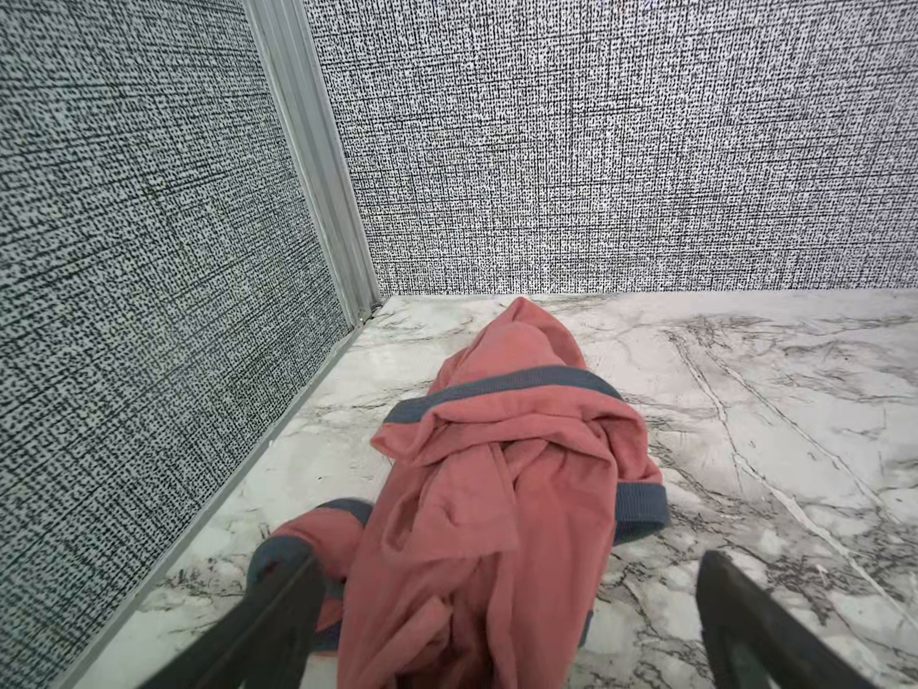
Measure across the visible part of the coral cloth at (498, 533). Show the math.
Physical size ~ 11.9 cm
Opposite edges: (393, 467), (595, 594)
Size in the image = sqrt((595 - 393)**2 + (594 - 467)**2) = 239 px
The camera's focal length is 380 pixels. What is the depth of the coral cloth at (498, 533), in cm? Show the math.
Distance from the camera = focal length * physical size / size in the image = 380 * 11.9 / 239 = 18.9 cm
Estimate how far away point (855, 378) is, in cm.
31.1
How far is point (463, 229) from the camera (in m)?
0.493
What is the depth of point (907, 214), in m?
0.417
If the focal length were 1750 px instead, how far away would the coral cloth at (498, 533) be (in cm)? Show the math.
Distance from the camera = focal length * physical size / size in the image = 1750 * 11.9 / 239 = 87.1 cm
